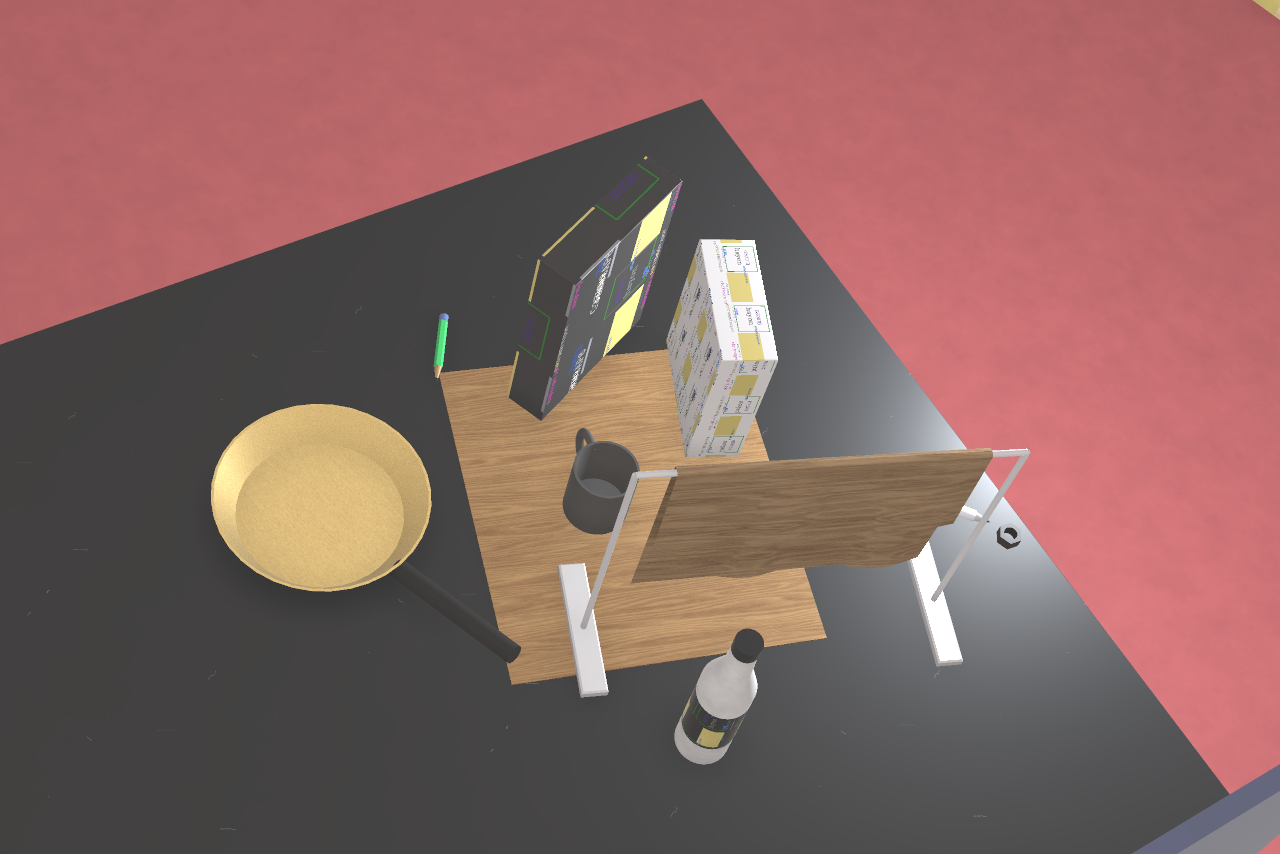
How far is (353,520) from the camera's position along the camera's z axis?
226.5cm

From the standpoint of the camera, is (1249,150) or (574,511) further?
(1249,150)

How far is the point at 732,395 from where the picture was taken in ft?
7.524

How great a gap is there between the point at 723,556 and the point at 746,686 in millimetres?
169

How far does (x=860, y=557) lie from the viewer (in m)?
2.229

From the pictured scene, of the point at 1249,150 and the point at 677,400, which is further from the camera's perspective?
the point at 1249,150

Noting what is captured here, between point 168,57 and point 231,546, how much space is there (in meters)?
1.806

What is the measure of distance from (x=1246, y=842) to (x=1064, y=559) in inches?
55.45

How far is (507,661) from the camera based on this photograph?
84.14 inches

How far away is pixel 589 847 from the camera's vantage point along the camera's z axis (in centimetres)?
210.9

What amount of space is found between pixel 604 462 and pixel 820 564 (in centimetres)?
27.8

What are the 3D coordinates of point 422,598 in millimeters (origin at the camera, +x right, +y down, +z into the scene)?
(-234, 185, 2187)

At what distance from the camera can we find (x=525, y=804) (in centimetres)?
212.2

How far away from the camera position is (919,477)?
2065 mm

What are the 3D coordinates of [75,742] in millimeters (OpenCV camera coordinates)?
(-576, 322, 2070)

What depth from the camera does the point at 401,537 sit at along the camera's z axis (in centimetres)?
226.1

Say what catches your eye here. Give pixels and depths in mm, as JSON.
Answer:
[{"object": "pencil", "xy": [440, 344], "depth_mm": 2409}, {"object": "box", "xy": [592, 287], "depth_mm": 2225}]

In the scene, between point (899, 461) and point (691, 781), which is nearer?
point (899, 461)
